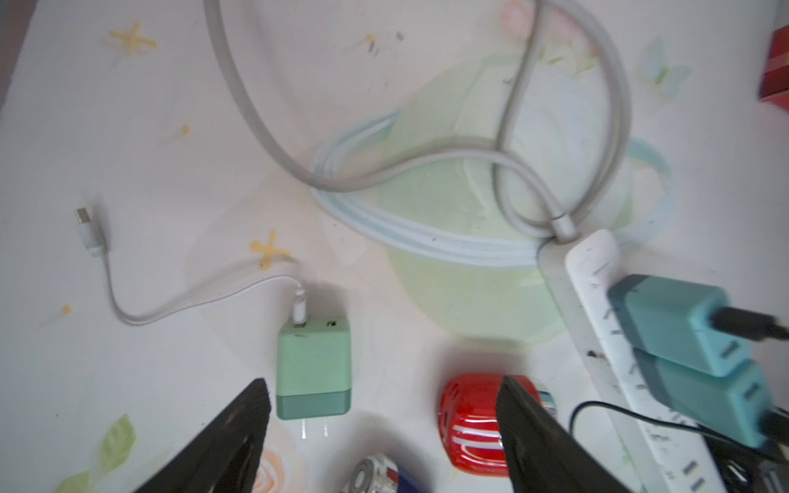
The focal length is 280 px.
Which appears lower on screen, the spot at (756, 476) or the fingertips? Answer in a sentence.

The spot at (756, 476) is lower in the camera image.

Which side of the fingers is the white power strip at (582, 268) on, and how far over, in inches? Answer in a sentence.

For the fingers to line up with the white power strip at (582, 268), the hand should shift 5.0 in to the right.

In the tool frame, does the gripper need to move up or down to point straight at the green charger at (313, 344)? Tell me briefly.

Shift down.

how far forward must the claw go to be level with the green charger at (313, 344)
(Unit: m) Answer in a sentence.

Along where the gripper points, the separation between its tips and the green charger at (313, 344) is 0.049 m.

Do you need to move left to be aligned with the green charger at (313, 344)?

Yep.

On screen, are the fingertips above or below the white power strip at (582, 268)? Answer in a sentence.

In the picture, the fingertips are below the white power strip at (582, 268).

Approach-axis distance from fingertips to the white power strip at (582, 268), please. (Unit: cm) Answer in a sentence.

For the fingertips to be even with the white power strip at (582, 268), the arm must advance 8.9 cm.

